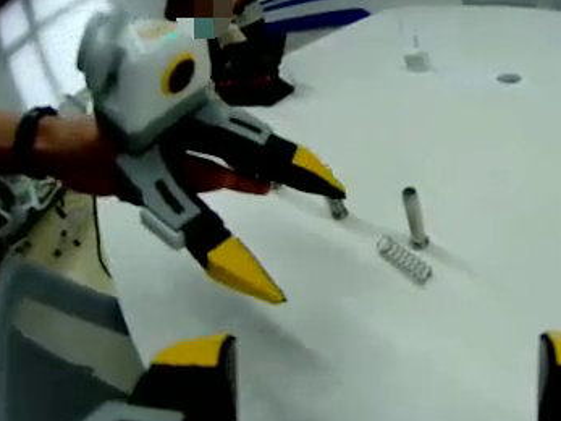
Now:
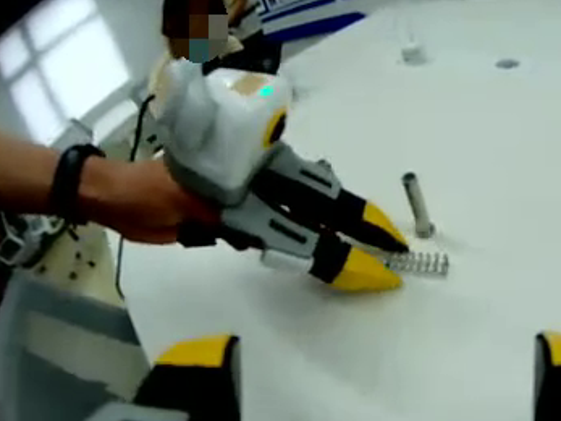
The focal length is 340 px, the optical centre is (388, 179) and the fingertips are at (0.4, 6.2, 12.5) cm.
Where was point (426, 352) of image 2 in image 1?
[419, 356]
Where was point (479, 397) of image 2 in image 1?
[471, 401]
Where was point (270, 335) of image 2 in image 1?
[265, 332]
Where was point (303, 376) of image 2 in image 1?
[298, 375]
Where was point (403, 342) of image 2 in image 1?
[398, 346]
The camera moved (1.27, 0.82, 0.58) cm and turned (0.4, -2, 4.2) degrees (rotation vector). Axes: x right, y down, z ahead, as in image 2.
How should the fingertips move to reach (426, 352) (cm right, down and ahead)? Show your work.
In image 1: (419, 356)
Lens distortion: too large to triangulate
Depth by eye ≈ 19.3 cm
Right of the camera ≈ 2.4 cm
Down from the camera ≈ 10.8 cm
Offset = (right, down, depth) - fingertips = (2.4, 10.8, 19.3) - (0.4, 6.2, 12.5) = (2.0, 4.6, 6.8) cm
Between the fingers? no
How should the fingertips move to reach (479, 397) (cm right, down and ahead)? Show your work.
In image 1: (471, 401)
Lens distortion: too large to triangulate
Depth by eye ≈ 15.9 cm
Right of the camera ≈ 5.1 cm
Down from the camera ≈ 12.3 cm
Offset = (right, down, depth) - fingertips = (5.1, 12.3, 15.9) - (0.4, 6.2, 12.5) = (4.7, 6.1, 3.4) cm
Between the fingers? no
